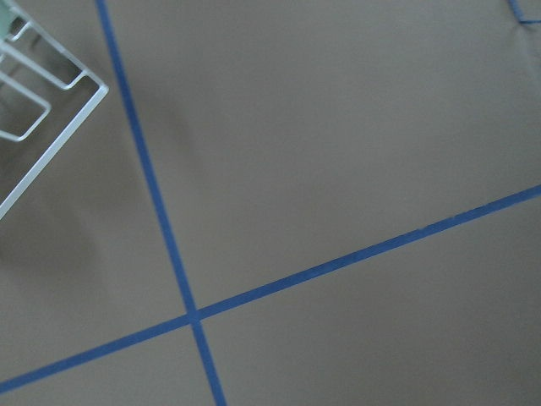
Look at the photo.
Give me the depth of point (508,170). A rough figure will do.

39cm

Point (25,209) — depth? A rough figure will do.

39cm

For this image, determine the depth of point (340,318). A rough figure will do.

38cm

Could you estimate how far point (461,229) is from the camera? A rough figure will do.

38cm

